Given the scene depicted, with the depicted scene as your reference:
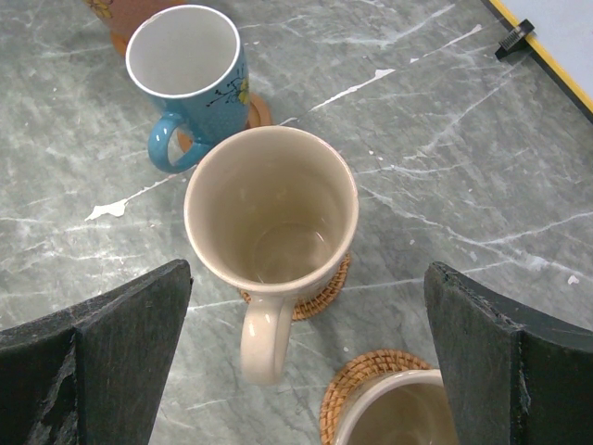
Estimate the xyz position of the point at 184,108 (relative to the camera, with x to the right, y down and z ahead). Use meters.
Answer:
(-0.078, -0.081, 0.288)

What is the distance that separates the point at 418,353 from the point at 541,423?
26.9cm

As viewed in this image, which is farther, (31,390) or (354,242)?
(354,242)

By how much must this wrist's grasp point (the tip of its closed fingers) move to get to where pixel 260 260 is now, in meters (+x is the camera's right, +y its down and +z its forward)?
(-0.033, 0.014, 0.184)

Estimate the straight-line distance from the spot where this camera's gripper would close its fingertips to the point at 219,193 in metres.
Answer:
0.108

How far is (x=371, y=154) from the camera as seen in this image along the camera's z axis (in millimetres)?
378

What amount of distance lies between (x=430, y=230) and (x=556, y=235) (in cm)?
11.3

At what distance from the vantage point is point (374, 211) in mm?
360

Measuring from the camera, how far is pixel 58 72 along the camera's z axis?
42.8 centimetres

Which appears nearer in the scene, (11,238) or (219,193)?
(219,193)

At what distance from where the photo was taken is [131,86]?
1.370 feet

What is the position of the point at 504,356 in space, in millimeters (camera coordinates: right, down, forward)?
(43, 28, 80)

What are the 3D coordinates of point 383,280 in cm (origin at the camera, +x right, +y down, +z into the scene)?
(7.4, 5.0, 34.0)

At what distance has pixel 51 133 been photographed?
1.331 feet

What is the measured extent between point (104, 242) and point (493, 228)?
1.138ft

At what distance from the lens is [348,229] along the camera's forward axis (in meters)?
0.204

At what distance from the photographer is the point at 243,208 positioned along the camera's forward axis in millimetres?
272

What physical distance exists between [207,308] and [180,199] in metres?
0.103

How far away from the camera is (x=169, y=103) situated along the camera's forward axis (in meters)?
0.284

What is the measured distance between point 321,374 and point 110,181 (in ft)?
0.848

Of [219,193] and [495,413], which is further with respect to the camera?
[219,193]

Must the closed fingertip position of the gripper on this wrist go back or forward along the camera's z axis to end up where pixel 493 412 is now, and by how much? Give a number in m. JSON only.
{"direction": "back", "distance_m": 0.063}

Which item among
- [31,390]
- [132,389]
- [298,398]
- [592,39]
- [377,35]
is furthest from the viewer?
[377,35]

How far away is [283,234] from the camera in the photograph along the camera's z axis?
0.336 meters

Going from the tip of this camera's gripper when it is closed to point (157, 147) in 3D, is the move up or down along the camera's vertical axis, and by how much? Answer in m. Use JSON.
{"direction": "up", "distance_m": 0.070}

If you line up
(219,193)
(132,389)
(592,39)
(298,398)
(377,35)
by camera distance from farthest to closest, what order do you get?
(377,35)
(592,39)
(298,398)
(219,193)
(132,389)

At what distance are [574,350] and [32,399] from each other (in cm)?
9.1
